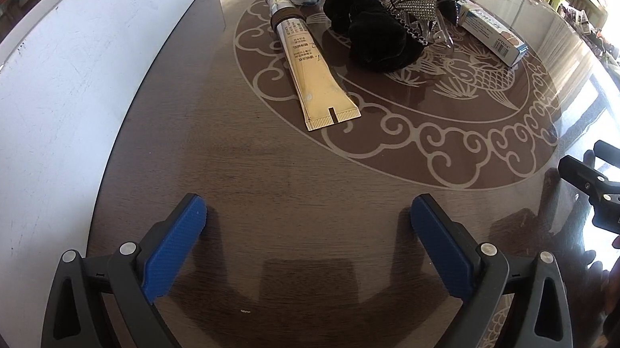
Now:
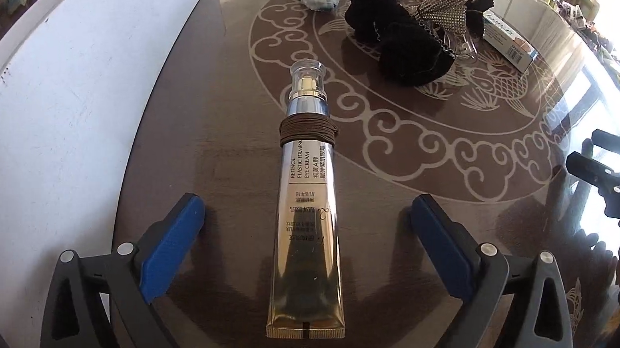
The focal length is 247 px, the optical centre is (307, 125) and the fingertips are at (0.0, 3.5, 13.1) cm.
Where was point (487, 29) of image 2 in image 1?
[473, 22]
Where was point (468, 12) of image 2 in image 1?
[442, 1]
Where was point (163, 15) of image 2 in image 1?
[161, 8]
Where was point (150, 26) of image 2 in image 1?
[148, 17]
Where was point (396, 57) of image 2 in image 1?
[362, 43]
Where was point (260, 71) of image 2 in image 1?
[239, 58]
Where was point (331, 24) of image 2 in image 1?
[314, 17]
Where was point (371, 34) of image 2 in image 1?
[345, 25]
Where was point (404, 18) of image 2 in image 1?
[375, 7]
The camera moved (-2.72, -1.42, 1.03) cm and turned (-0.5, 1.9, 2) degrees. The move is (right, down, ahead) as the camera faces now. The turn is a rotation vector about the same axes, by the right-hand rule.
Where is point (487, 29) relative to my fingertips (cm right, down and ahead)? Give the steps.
Match in image 1: (473, 22)
Lens distortion: too large to triangulate
Depth ≈ 20.2 cm
Right of the camera ≈ 19.8 cm
Down from the camera ≈ -10.5 cm
From the fingertips = (right, down, depth) - fingertips = (19.8, -10.5, 20.2) - (0.0, 3.5, 13.1) = (19.8, -14.0, 7.1) cm
Between the fingers? no
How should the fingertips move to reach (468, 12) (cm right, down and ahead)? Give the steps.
Match in image 1: (442, 1)
Lens distortion: too large to triangulate
Depth ≈ 14.3 cm
Right of the camera ≈ 12.2 cm
Down from the camera ≈ -8.5 cm
From the fingertips = (right, down, depth) - fingertips = (12.2, -8.5, 14.3) - (0.0, 3.5, 13.1) = (12.2, -12.0, 1.2) cm
Between the fingers? no
